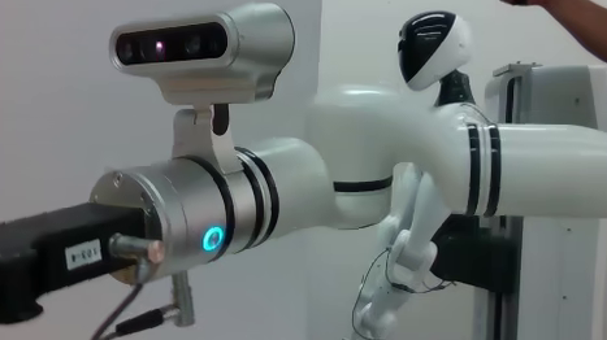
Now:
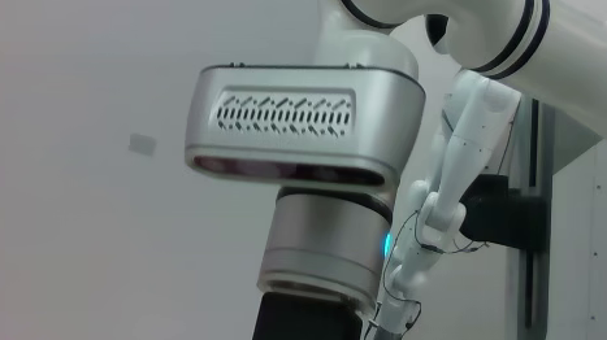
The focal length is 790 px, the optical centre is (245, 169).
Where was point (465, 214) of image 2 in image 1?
[436, 253]
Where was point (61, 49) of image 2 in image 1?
[37, 76]
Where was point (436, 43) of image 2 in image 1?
[410, 79]
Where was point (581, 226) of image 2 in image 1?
[551, 269]
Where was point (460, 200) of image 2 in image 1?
[432, 239]
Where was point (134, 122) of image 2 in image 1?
[112, 156]
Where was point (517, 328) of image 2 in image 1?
out of view
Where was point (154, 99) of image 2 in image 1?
[134, 132]
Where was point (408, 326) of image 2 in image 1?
out of view
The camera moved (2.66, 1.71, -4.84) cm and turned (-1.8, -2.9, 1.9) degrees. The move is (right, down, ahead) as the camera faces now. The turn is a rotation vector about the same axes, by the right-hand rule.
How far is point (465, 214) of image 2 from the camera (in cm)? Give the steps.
In image 1: (436, 253)
Lens distortion: small
With the camera's turn undone = (436, 253) rotated by (1.8, 2.9, -1.9) degrees = (481, 222)
Shift in x = 481 − 465 = 16 px
Pixels from centre = 481 − 245 = 236 px
Depth = (focal length × move right − pixels from centre × move ahead) ÷ shift = (790 × 2.66 − 236 × (-4.84)) ÷ 16 = (2101.4 − (-1142.24)) ÷ 16 = 3243.64 ÷ 16 = 202.7 cm
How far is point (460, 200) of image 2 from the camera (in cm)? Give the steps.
In image 1: (432, 239)
Lens distortion: small
With the camera's turn undone = (432, 239) rotated by (1.8, 2.9, -1.9) degrees = (476, 208)
Shift in x = 476 − 460 = 16 px
Pixels from centre = 476 − 245 = 231 px
Depth = (focal length × move right − pixels from centre × move ahead) ÷ shift = (790 × 2.66 − 231 × (-4.84)) ÷ 16 = (2101.4 − (-1118.04)) ÷ 16 = 3219.44 ÷ 16 = 201.2 cm
